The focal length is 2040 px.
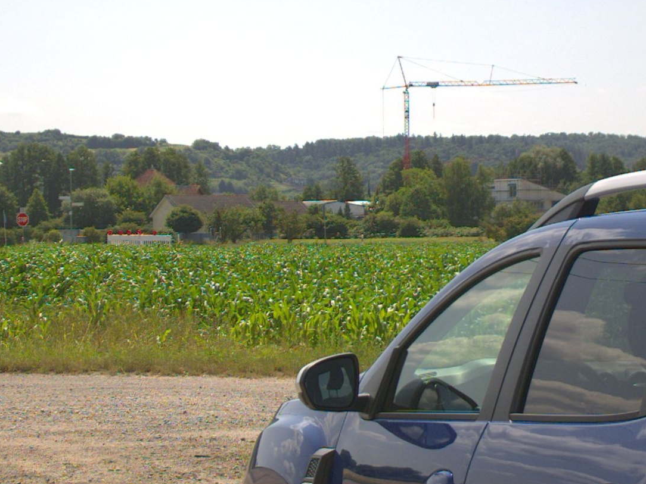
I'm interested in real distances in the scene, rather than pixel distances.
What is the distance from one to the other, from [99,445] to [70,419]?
199 centimetres

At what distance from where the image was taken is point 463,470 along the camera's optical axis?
4.78 metres

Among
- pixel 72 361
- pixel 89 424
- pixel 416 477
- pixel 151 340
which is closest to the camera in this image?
pixel 416 477

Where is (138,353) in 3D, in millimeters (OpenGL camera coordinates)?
(-1887, -1131, -20905)

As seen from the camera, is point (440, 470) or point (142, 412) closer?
point (440, 470)

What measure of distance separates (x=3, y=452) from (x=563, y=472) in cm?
997

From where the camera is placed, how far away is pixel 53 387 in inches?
753

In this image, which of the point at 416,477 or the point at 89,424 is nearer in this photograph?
the point at 416,477

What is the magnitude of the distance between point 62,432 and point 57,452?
142cm

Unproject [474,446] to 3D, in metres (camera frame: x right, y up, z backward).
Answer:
(0.37, -0.49, -4.93)

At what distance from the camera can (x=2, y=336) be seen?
79.0 ft

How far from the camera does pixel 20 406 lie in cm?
1730

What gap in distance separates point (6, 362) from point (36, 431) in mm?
5764

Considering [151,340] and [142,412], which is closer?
[142,412]

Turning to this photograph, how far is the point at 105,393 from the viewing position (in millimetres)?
18436

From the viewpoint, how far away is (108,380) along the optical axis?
19781 mm

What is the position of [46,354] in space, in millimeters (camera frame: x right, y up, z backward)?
(-2850, -1154, -21027)

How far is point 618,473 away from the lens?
4157 millimetres

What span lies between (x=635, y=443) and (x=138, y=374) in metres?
16.3

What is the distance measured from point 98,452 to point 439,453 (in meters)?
9.02

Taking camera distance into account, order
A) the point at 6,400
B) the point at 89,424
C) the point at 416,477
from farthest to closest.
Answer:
the point at 6,400 > the point at 89,424 > the point at 416,477

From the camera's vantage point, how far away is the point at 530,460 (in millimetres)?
4622

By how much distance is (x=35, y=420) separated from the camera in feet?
53.7
